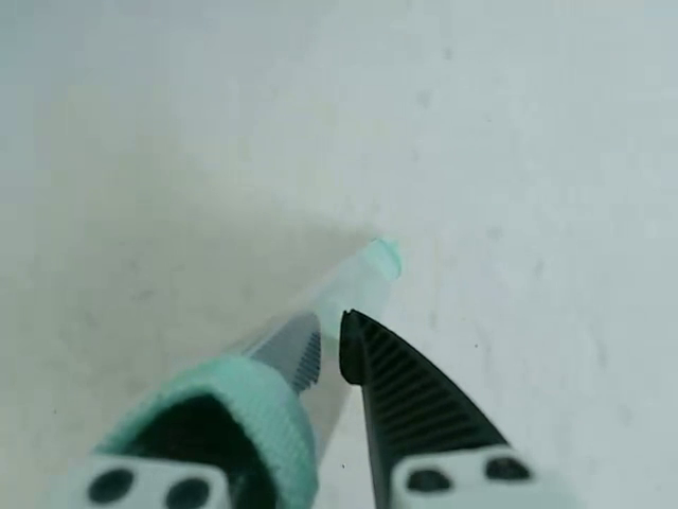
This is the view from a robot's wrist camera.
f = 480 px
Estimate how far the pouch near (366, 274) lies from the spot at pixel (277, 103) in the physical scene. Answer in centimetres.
~11.1 centimetres
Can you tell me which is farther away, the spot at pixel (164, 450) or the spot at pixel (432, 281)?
The spot at pixel (432, 281).
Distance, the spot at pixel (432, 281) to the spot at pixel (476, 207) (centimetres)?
Roughly 4.8 centimetres in a straight line.
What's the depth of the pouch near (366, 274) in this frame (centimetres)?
Roughly 24.7 centimetres.
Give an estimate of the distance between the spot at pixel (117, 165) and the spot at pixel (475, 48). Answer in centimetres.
Approximately 21.4 centimetres.
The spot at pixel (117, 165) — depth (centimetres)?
The depth is 27.7 centimetres.
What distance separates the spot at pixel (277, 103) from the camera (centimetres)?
About 27.2 centimetres.
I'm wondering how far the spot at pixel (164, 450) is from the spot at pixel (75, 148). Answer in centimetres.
It comes to 25.4 centimetres.
